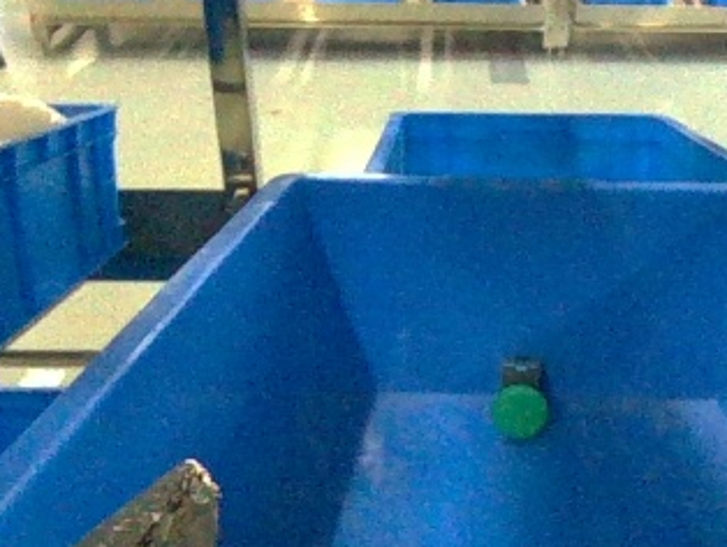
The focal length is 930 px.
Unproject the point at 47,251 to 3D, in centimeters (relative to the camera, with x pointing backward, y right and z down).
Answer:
(-92.9, -29.4, -2.1)

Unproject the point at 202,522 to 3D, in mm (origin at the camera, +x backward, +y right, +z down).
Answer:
(-101, -17, 26)

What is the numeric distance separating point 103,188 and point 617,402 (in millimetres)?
629

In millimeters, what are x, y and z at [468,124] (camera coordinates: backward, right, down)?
(-1076, 125, -175)

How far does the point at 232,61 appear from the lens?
40.30 inches

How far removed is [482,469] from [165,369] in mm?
269

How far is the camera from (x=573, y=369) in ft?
2.236

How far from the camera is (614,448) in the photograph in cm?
61.9

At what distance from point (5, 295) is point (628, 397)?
53.6 centimetres

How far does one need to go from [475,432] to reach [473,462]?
1.47 inches

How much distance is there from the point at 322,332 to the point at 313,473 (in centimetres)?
11.7

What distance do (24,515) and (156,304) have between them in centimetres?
15.4

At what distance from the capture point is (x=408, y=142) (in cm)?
106.9

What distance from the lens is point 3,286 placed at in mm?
841

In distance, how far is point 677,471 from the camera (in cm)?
58.7

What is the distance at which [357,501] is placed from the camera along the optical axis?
57.5 cm

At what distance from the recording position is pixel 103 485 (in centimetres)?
34.3

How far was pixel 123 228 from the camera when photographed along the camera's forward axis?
3.669 ft
